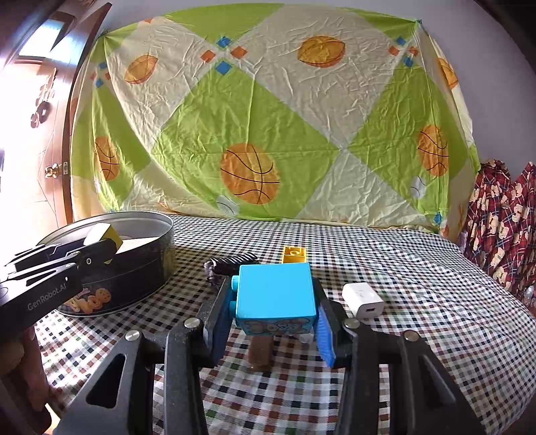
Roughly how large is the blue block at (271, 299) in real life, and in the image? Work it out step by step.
Actual size ≈ 3.8 cm
Opposite edges: (236, 301), (314, 297)
Size in pixels = √((314 - 236)² + (301 - 297)²) = 78 px
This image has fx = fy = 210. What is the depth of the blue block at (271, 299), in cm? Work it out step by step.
Depth = focal length × actual size / size in pixels = 210 × 3.8 / 78 = 10.2 cm
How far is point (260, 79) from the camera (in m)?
0.431
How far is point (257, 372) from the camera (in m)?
0.139
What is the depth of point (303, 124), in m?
0.465
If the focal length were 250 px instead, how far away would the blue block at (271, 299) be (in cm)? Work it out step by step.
Depth = focal length × actual size / size in pixels = 250 × 3.8 / 78 = 12.2 cm
